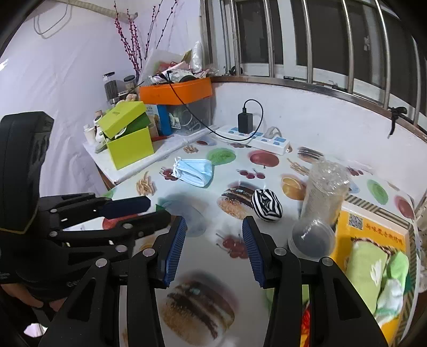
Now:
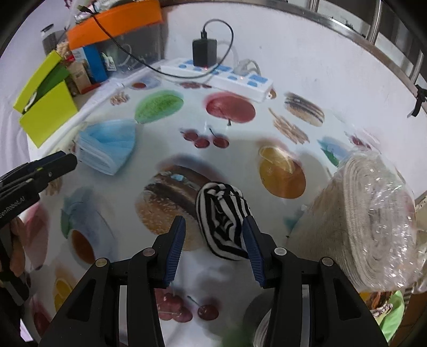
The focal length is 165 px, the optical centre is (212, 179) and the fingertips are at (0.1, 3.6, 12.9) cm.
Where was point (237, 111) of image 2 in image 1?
[268, 161]
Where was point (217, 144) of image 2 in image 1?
[258, 177]
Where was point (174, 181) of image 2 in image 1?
[237, 192]
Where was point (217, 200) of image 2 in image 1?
[263, 193]
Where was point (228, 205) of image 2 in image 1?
[268, 193]
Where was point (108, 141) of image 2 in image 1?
[200, 169]
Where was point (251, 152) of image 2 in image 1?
[277, 180]
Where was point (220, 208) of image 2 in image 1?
[264, 195]
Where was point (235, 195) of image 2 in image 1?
[271, 191]
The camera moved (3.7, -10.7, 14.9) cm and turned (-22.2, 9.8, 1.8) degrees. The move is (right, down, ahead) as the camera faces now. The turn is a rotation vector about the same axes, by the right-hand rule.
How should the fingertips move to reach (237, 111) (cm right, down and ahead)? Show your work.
In image 1: (268, 161)
Lens distortion: too large to triangulate
Depth ≈ 25.2 cm
Right of the camera ≈ 4.2 cm
Down from the camera ≈ -11.0 cm
From the fingertips = (right, down, depth) − fingertips = (4.2, -11.0, 25.2) − (0.1, 3.6, 12.9) = (4.1, -14.6, 12.3) cm
Between the fingers? no
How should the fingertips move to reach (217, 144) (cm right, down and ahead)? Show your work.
In image 1: (258, 177)
Lens distortion: small
With the camera's turn undone = (258, 177) rotated by (22.2, -9.8, -1.8) degrees = (230, 109)
Disparity in y = 109 − 144 = -35 px
Pixels from centre = 109 − 179 = -70 px
Depth = (focal length × move down − pixels from centre × move ahead) ÷ disparity = (165 × (-10.7) − (-70) × 14.9) ÷ (-35) = (-1765.5 − (-1043)) ÷ (-35) = -722.5 ÷ (-35) = 20.6 cm
Right of the camera ≈ 0.6 cm
Down from the camera ≈ -4.5 cm
From the fingertips = (right, down, depth) − fingertips = (0.6, -4.5, 20.6) − (0.1, 3.6, 12.9) = (0.5, -8.1, 7.7) cm
Between the fingers? no
